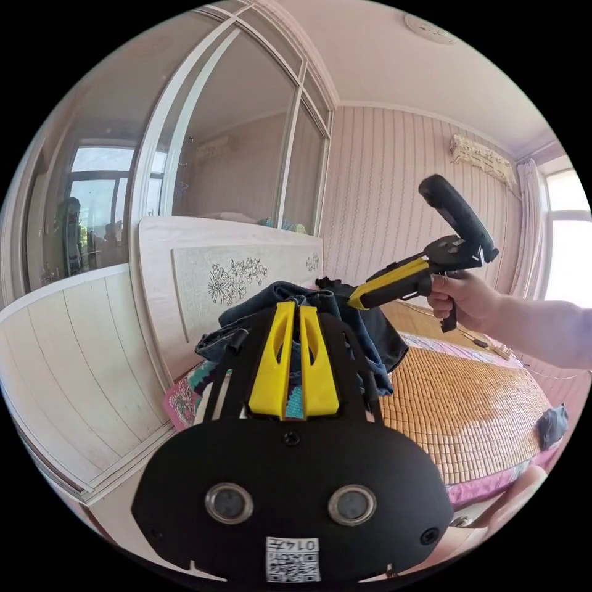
From where this photo was taken, how far away is the spot at pixel (391, 183)?
Answer: 6.6 feet.
From where this photo was taken, how far away is the spot at pixel (358, 166)?
Answer: 6.9 feet.
From where this photo was taken, how far away is the spot at pixel (248, 263)?
Answer: 3.6 feet.
From where this photo was taken, how far away is the spot at pixel (163, 183)?
Answer: 1.7 feet.
From where this photo was taken, how far away is the spot at pixel (263, 266)?
Answer: 4.1 feet.
From where this photo was taken, how far away is the spot at pixel (390, 224)?
Answer: 7.2 feet.
Can you tell how far the spot at pixel (404, 324) is from the camera?
Answer: 5.2 feet.
